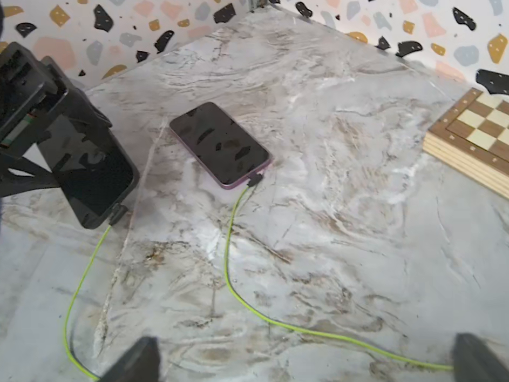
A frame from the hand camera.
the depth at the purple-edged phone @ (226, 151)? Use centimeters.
45.4 cm
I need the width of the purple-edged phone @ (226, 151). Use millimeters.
67 mm
